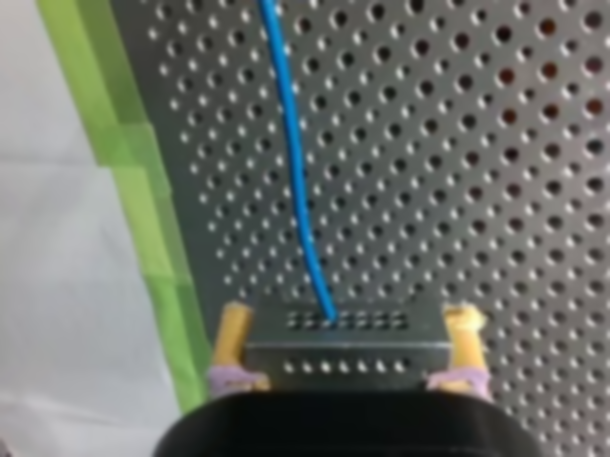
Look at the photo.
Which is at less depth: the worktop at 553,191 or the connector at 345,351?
connector
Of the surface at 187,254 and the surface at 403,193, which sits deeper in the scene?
surface at 187,254
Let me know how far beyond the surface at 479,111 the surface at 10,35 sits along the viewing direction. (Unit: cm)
8
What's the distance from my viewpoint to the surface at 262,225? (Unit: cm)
37
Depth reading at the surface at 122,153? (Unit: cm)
38
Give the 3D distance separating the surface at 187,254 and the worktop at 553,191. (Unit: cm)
24
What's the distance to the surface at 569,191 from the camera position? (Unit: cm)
30
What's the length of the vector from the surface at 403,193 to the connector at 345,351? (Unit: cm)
23
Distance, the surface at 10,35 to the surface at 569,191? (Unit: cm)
35
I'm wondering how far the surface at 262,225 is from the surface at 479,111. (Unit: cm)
15
